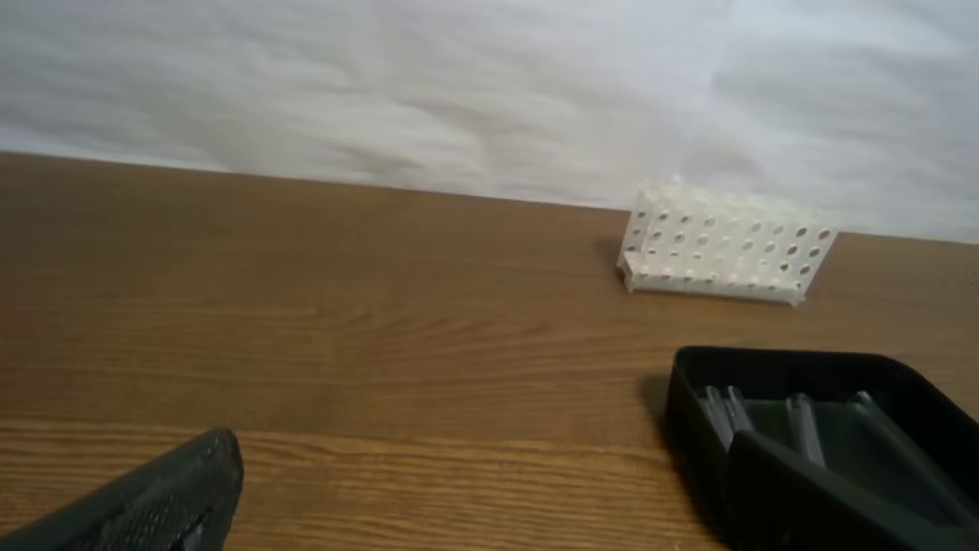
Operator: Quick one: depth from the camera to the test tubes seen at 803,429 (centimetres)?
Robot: 33.8 centimetres
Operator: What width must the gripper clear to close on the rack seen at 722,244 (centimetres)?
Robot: 9.8 centimetres
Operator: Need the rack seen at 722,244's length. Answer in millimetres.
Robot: 191 millimetres
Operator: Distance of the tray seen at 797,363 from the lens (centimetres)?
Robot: 34.7 centimetres
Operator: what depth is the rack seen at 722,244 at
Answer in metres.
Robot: 0.464 metres
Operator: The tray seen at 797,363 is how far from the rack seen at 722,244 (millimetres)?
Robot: 149 millimetres
